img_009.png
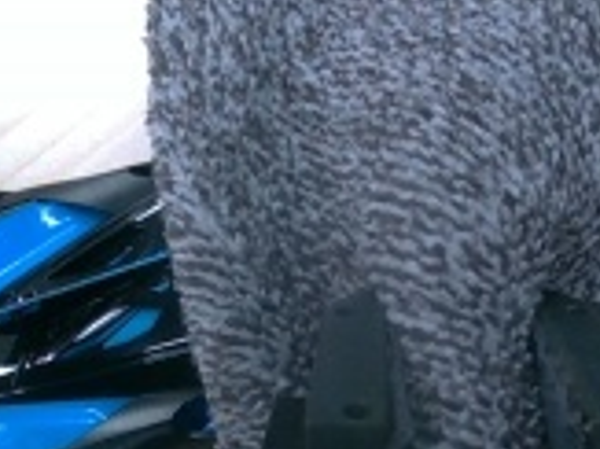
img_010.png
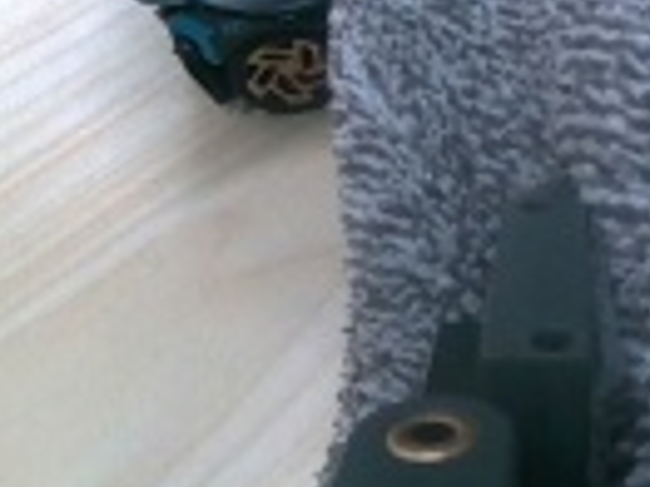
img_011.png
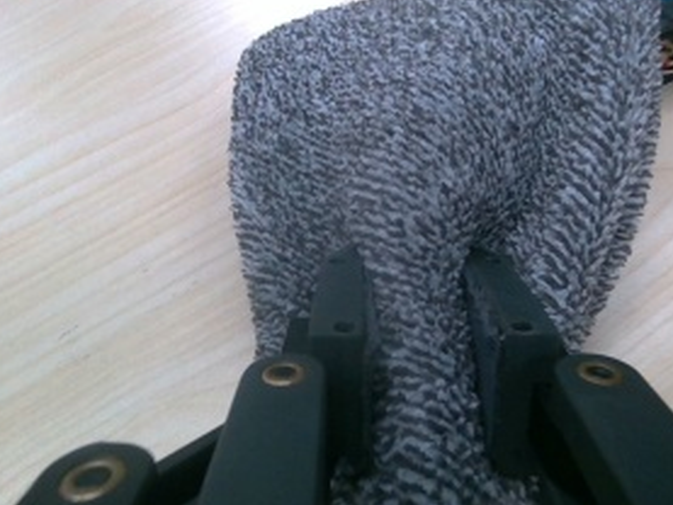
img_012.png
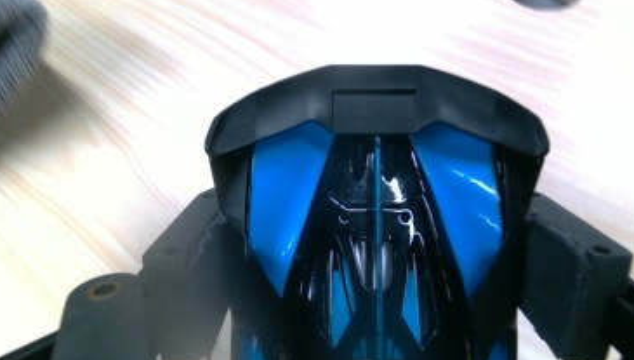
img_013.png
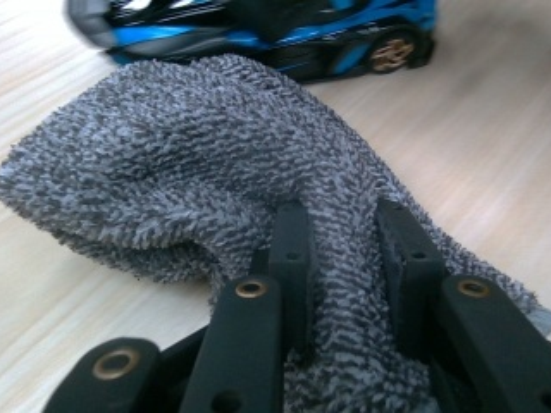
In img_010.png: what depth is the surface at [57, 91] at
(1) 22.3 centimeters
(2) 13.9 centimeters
1
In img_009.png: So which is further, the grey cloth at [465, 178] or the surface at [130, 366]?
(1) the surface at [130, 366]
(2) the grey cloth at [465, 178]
1
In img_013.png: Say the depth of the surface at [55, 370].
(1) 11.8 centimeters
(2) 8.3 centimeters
1
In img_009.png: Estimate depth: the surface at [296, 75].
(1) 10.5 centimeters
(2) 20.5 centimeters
1
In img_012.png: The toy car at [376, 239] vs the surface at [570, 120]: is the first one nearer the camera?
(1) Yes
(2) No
1
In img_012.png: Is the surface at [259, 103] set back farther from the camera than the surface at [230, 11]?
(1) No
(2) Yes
1
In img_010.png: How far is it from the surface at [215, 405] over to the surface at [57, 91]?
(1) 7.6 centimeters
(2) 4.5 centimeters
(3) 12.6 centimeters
1
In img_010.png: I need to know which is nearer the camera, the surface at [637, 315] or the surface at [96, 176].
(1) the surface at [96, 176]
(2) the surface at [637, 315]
2
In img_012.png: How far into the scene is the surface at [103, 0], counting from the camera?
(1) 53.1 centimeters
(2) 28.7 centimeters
2
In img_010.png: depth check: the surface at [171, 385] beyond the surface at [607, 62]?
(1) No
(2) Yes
2
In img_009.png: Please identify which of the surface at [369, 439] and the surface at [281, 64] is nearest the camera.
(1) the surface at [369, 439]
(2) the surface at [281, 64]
1
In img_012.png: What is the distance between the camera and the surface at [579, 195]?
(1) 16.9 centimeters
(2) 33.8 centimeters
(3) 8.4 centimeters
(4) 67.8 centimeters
1
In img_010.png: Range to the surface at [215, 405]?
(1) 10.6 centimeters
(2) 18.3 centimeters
2
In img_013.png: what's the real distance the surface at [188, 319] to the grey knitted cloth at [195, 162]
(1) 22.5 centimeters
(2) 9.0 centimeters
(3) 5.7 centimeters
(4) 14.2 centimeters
3
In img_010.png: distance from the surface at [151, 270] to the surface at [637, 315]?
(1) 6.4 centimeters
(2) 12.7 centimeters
2
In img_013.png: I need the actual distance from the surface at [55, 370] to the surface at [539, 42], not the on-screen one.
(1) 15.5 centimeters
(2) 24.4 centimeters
2
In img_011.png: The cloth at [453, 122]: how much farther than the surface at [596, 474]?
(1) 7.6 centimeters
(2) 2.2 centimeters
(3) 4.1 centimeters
3
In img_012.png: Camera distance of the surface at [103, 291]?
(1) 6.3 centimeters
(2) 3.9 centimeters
1
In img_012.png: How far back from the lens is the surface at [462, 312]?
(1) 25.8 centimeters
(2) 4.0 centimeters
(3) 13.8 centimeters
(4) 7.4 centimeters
4
